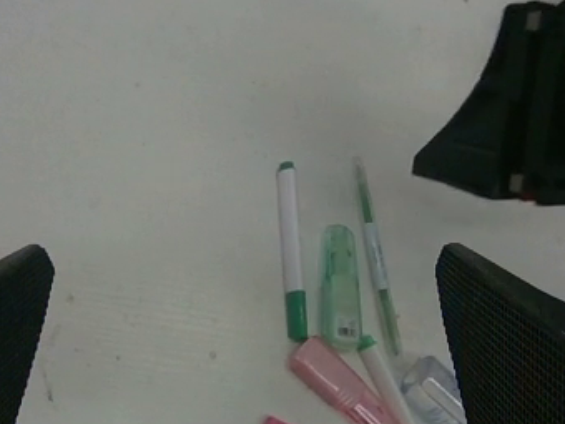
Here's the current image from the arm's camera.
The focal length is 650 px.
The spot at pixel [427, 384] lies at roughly 423 mm from the camera.
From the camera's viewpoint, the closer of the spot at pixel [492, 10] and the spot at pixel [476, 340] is the spot at pixel [476, 340].
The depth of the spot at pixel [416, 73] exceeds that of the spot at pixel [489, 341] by 419 mm.
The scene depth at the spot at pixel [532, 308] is 104 mm.
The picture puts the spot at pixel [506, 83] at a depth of 314 mm.
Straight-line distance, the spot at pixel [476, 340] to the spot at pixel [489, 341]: 8 mm.
